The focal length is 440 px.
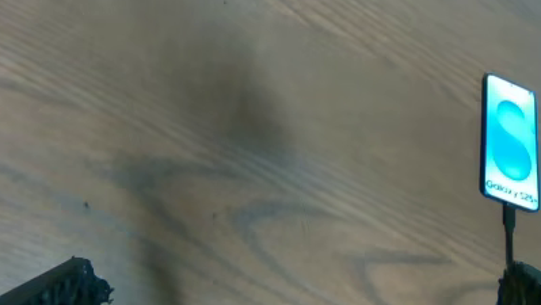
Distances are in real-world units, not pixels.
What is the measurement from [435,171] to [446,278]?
0.345 feet

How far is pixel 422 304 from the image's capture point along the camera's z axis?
0.39 meters

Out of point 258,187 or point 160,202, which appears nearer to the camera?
point 160,202

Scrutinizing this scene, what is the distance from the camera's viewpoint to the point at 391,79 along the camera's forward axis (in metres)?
0.47

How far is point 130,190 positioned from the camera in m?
0.35

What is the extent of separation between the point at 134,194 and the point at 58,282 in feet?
0.89

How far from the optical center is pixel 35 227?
0.32 m

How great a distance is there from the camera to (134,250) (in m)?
0.34

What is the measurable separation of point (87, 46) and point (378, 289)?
0.32 meters

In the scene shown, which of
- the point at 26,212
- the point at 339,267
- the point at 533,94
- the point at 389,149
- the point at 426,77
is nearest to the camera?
the point at 26,212

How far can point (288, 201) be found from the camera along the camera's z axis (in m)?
0.39

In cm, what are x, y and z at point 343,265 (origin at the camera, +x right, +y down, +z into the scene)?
(6.4, 9.7, 38.2)

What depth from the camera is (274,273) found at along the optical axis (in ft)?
1.19

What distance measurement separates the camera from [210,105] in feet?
1.28

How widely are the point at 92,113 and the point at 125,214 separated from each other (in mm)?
86

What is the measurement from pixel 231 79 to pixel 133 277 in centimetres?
18.5

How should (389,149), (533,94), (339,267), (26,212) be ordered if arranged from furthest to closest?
(533,94) > (389,149) > (339,267) > (26,212)

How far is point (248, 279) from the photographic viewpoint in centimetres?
35.5

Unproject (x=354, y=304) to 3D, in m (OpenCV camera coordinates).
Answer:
(0.072, 0.128, 0.374)

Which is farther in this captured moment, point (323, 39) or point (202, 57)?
point (323, 39)

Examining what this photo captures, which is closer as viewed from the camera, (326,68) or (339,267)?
(339,267)

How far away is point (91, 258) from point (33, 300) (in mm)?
268

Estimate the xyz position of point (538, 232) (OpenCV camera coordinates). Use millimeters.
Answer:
(292, 87, 460)
